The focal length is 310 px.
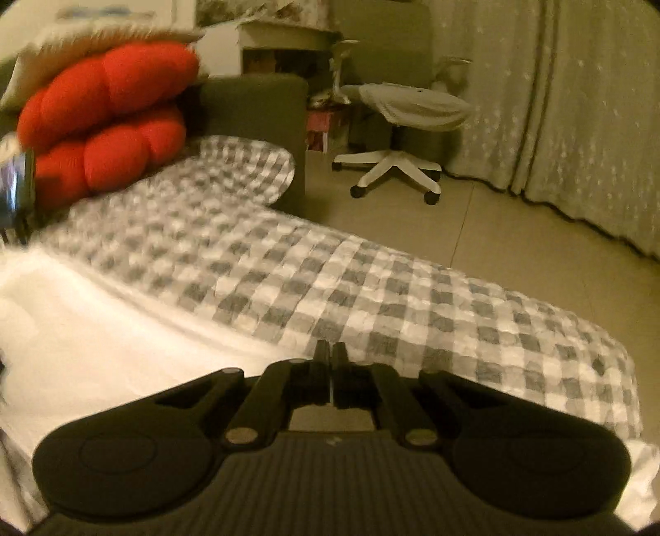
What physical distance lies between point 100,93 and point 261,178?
0.994ft

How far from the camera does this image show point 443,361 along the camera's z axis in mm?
165

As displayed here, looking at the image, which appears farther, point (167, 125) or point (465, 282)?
point (167, 125)

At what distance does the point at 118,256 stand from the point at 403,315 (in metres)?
0.245

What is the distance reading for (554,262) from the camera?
0.947 metres

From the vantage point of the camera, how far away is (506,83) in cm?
107.0

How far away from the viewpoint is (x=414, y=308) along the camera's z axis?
0.201 metres

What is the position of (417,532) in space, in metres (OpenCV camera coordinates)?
(0.014, 0.040, 0.034)

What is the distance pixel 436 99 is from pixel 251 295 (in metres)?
1.089

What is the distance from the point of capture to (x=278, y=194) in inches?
17.83

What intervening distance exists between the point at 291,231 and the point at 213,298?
4.23 inches

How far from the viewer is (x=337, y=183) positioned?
1.309 metres

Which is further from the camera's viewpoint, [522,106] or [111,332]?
[522,106]

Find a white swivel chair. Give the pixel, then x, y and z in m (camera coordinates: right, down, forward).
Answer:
[400,124], at (0.247, -0.532, 0.971)

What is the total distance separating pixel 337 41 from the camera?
1.115 m

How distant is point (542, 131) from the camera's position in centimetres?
107.1

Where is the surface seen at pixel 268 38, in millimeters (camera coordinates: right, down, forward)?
(-230, -880, 872)

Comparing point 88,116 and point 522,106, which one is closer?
point 88,116
